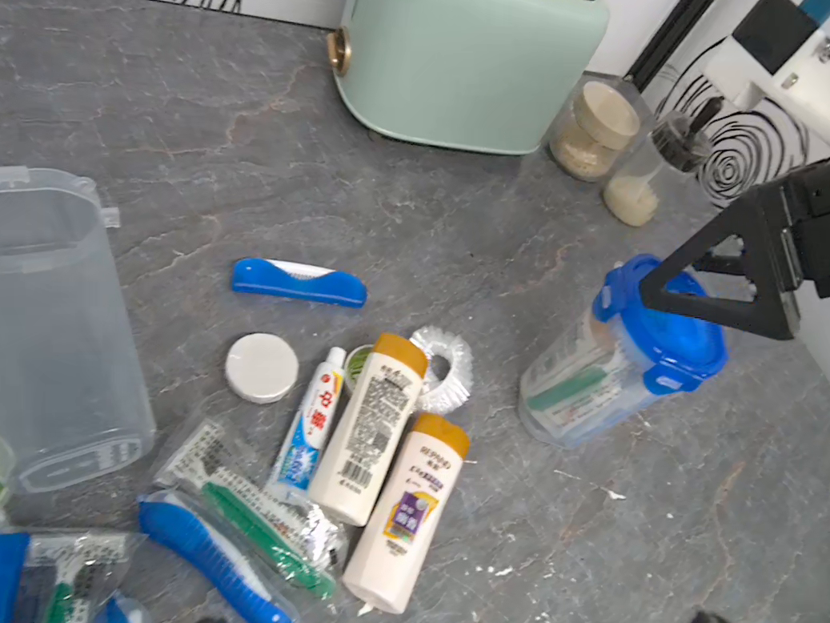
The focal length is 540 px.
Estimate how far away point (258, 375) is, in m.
0.349
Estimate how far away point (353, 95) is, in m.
0.490
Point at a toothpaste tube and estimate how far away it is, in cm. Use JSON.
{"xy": [309, 432], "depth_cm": 34.6}
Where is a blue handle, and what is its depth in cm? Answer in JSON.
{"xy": [335, 288], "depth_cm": 41.0}
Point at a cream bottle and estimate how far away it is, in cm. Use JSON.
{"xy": [394, 541], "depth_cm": 32.0}
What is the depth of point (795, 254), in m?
0.250
